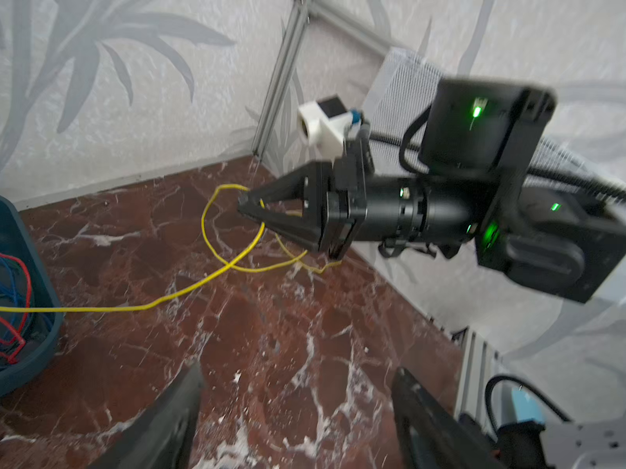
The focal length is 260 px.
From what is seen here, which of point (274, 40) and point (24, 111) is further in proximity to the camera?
point (274, 40)

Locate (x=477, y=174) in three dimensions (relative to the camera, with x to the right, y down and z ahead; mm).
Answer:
(116, -40, 195)

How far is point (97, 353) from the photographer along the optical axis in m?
0.31

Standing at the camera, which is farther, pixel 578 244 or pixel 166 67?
pixel 166 67

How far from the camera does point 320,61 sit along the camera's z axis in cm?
63.5

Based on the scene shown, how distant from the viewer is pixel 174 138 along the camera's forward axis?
564 millimetres

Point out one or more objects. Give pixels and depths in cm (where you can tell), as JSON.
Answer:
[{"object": "yellow cable", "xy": [165, 298]}, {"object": "teal bin", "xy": [35, 357], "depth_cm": 23.6}, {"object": "marble table", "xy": [288, 324], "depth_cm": 45.5}]

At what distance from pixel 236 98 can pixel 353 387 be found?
0.64m

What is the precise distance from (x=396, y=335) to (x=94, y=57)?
2.249 feet

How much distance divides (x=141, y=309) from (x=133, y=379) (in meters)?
0.09

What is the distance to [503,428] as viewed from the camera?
372 mm

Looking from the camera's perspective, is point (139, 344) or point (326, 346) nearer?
point (139, 344)

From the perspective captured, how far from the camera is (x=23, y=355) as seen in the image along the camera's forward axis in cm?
27.2

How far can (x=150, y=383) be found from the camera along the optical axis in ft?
1.04

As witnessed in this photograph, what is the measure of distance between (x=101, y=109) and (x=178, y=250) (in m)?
0.25

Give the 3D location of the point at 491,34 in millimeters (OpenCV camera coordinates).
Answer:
(304, -321, 472)

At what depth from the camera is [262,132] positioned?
0.76m

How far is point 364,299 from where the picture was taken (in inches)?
22.80
